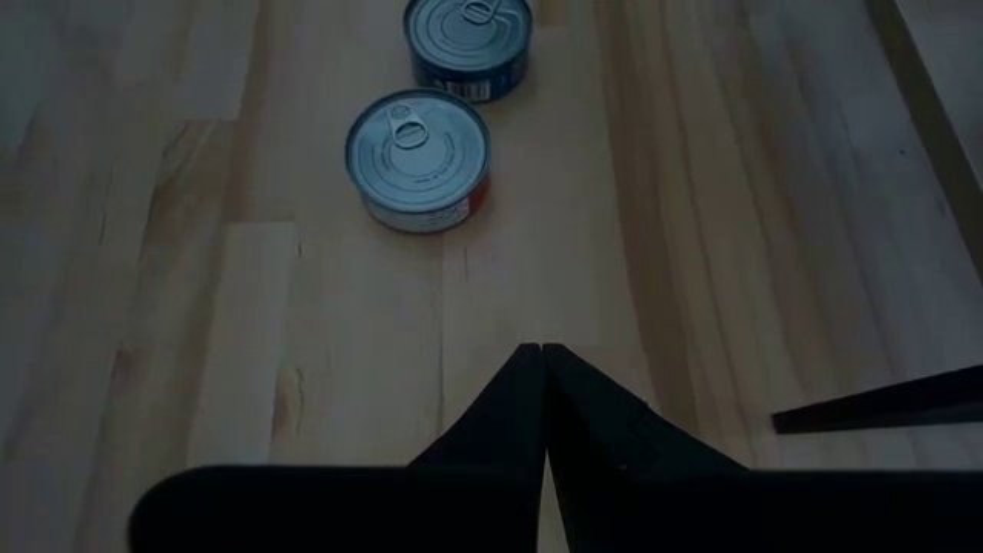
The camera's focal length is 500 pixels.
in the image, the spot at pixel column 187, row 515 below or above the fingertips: below
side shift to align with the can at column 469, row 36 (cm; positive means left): 2.7
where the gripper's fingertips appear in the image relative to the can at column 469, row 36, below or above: below
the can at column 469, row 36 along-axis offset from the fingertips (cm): 26.6
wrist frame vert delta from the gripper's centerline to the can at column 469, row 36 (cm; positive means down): -9.0
